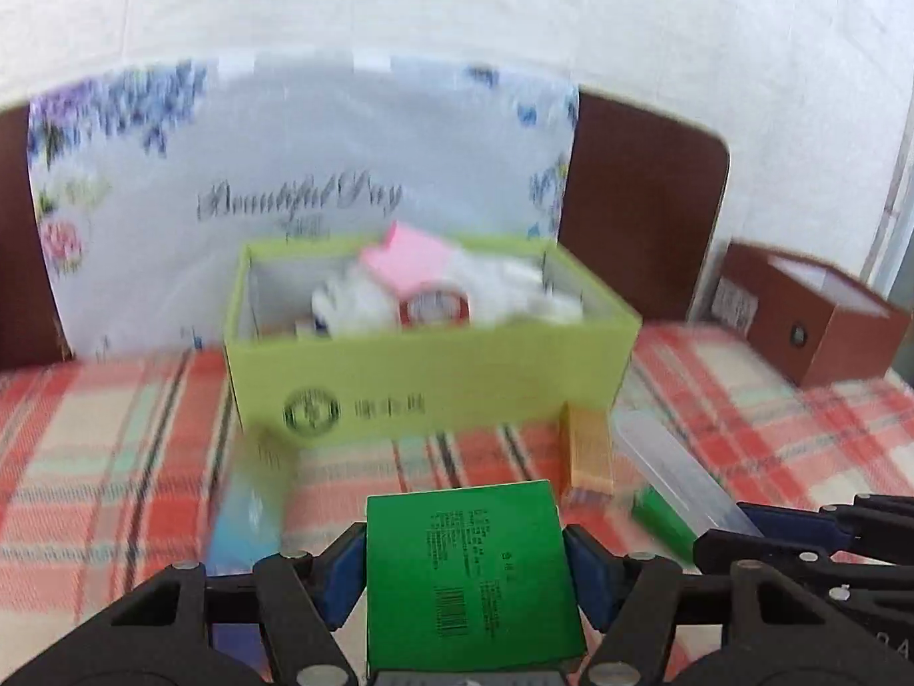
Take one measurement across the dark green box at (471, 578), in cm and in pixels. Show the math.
Actual size ≈ 5.6 cm
Endpoints: (366, 586), (570, 572)
Apparent size = √((570 − 366)² + (586 − 572)²) = 204 px
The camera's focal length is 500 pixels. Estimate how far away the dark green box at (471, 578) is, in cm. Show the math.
Distance from the camera = focal length × actual size / apparent size = 500 × 5.6 / 204 = 13.7 cm
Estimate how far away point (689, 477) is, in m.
0.19
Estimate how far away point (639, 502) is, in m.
0.31
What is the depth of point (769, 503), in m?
0.34
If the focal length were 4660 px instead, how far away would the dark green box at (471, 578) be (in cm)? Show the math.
Distance from the camera = focal length × actual size / apparent size = 4660 × 5.6 / 204 = 127.9 cm
